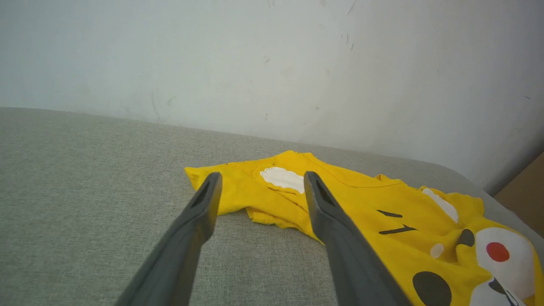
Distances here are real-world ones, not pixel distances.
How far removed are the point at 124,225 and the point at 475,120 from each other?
0.914 meters

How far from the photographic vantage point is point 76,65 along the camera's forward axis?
414 mm

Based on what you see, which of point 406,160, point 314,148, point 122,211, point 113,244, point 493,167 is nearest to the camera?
point 113,244

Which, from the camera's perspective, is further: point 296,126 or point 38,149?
point 296,126

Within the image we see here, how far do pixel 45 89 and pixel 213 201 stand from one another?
58.9cm

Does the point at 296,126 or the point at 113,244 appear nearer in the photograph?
the point at 113,244

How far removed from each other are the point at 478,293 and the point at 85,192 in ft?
1.232

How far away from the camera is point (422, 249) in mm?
222

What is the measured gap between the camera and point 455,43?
0.495 m

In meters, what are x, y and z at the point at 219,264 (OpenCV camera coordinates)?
(-0.043, 0.099, 0.177)

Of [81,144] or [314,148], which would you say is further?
[314,148]

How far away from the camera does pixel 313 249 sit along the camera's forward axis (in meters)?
0.211

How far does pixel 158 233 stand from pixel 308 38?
1.462 feet

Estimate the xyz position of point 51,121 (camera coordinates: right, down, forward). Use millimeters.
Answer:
(-331, -41, 305)

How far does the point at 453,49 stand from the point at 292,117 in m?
0.431

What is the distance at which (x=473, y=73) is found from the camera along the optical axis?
0.545 metres

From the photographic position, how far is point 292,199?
0.236 meters

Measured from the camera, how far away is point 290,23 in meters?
0.428

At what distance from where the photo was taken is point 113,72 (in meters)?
0.434

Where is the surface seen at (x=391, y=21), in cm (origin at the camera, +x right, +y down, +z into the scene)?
(26.4, -27.8, 44.9)

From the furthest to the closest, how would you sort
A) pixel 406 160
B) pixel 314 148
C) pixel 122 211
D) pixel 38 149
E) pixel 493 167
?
pixel 493 167 → pixel 406 160 → pixel 314 148 → pixel 38 149 → pixel 122 211

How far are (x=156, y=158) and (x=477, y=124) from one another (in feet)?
2.948

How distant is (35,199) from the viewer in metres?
0.187
